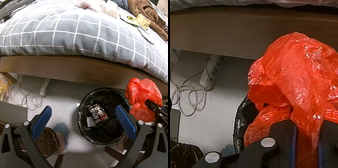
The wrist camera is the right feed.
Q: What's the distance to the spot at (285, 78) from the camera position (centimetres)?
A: About 9.3cm
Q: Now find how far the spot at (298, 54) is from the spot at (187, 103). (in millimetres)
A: About 730mm
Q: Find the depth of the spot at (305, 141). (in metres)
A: About 0.082m
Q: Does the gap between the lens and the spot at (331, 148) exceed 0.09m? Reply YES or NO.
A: NO
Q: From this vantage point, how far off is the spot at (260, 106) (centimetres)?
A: About 11.4cm
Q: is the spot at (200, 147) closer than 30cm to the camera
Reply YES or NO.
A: NO
